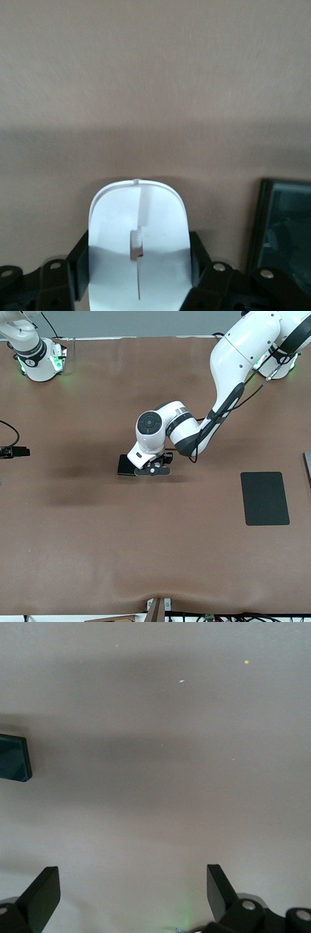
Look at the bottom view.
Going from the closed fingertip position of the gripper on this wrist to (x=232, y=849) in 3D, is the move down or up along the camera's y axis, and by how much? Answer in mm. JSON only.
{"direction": "down", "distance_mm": 72}

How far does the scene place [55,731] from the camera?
1.347ft

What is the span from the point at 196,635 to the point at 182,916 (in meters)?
0.57

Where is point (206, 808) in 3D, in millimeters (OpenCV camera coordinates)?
(86, 52, 429)

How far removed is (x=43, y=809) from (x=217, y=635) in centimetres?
43.3

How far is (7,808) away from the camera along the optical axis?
520 mm

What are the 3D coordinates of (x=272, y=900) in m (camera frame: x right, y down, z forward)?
(0.236, 0.247, 0.504)

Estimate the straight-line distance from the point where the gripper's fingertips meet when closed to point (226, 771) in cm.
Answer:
26.8

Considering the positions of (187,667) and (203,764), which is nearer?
(187,667)

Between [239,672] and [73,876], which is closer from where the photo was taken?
[239,672]

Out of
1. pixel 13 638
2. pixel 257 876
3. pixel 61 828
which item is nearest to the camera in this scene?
pixel 13 638

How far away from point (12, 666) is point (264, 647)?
35.5cm

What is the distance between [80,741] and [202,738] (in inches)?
7.79

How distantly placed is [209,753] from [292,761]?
0.393 feet

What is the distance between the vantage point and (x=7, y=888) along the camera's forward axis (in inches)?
26.41

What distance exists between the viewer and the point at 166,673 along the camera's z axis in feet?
1.11

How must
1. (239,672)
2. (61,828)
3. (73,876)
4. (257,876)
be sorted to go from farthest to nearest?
(73,876), (61,828), (257,876), (239,672)

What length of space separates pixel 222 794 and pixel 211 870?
28.2 cm

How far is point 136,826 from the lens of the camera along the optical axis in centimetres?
47.6

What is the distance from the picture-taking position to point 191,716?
360 millimetres

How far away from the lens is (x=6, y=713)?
412mm

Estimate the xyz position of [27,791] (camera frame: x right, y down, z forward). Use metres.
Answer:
(-0.253, 0.028, 0.487)

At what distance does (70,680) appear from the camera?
1.201 feet

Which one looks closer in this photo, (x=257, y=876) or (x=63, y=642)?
(x=63, y=642)

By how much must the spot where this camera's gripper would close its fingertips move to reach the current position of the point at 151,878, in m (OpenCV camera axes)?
(0.007, 0.159, 0.376)

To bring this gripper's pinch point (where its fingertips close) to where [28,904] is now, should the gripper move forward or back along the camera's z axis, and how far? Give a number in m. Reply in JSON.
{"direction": "back", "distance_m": 0.052}

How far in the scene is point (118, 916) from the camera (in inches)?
24.94
